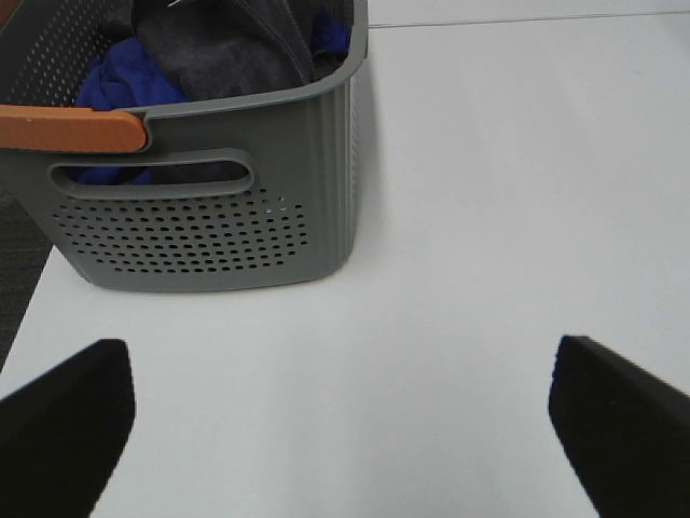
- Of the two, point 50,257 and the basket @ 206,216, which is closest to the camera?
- the basket @ 206,216
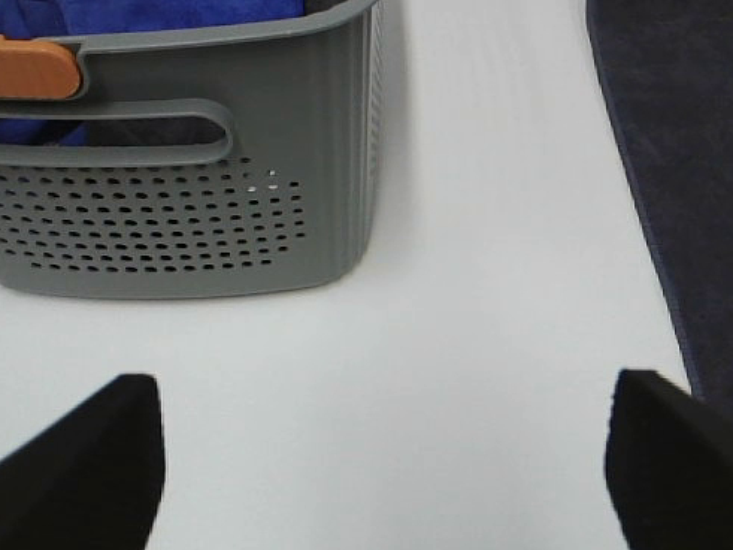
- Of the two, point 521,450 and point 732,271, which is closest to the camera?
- point 521,450
